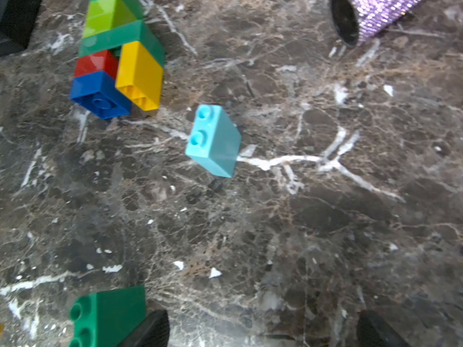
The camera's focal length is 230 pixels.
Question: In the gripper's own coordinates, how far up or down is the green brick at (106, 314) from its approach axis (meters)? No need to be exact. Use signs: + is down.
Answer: 0.03

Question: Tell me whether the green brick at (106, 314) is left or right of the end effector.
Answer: left

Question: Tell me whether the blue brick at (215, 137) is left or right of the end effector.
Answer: left

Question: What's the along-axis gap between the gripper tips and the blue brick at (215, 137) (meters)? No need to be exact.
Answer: 0.07

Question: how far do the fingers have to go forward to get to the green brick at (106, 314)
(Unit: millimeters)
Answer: 26

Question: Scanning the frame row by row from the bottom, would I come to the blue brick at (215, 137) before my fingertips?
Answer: no

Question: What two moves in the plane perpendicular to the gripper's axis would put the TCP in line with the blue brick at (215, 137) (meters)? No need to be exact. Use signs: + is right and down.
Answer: -0.03, -0.05

